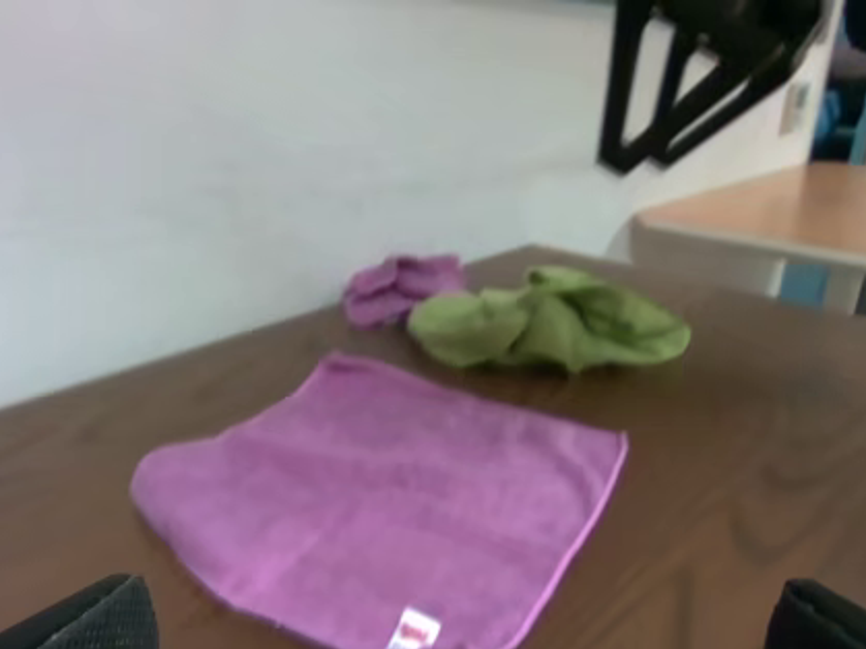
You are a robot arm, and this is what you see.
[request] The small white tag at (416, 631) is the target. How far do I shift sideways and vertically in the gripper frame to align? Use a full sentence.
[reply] To center the small white tag at (416, 631) on the tool axis, the gripper moves 21mm left and 212mm down.
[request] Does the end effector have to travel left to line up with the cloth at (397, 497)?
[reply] Yep.
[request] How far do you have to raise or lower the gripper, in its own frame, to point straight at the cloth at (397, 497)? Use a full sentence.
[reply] The up/down move of the end effector in its own frame that lines it up with the cloth at (397, 497) is 212mm down.
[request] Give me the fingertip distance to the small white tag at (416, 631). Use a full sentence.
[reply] The separation between the fingertips and the small white tag at (416, 631) measures 287mm.
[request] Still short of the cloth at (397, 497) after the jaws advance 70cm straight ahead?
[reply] Nope.
